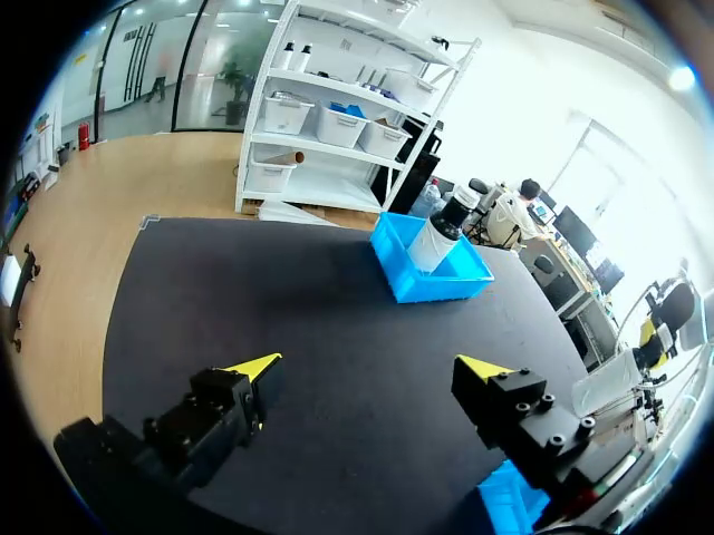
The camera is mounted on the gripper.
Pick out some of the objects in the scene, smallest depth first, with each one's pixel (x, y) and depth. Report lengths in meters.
- office desk: [366, 433]; 0.231 m
- black and white bottle: [438, 235]; 0.362 m
- blue plastic bin: [463, 274]; 0.517 m
- white plastic storage bin: [282, 115]; 1.077 m
- white metal shelf: [356, 90]; 1.083 m
- white plastic storage bin: [407, 88]; 1.119 m
- white plastic storage bin: [334, 127]; 1.208 m
- white metal shelf: [306, 140]; 1.211 m
- cardboard tube: [295, 157]; 1.282 m
- white plastic storage bin: [376, 138]; 1.333 m
- white plastic storage bin: [267, 177]; 1.339 m
- white metal shelf: [305, 185]; 1.652 m

